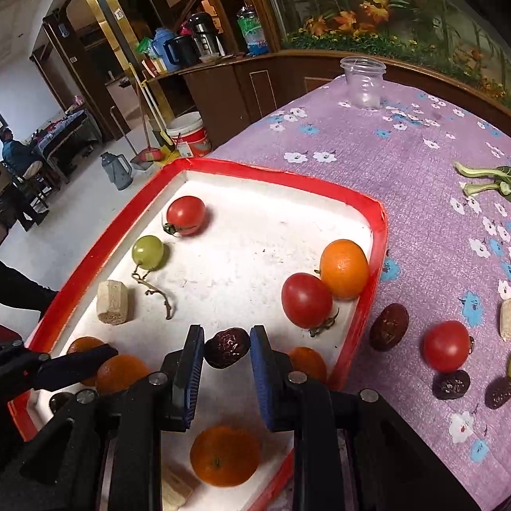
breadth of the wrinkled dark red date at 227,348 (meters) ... 0.019
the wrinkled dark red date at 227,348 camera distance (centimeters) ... 12.1
